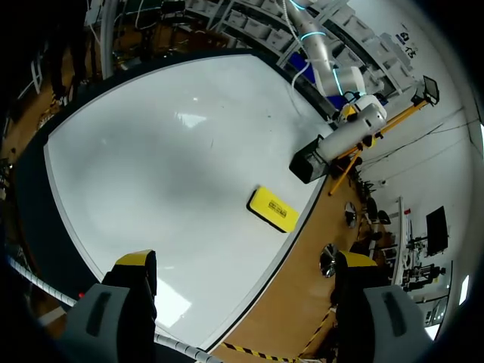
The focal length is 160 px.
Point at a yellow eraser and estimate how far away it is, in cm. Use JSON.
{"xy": [265, 204], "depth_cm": 30.5}
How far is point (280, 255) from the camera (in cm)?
30.8
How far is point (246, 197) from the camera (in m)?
0.319
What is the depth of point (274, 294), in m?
1.046
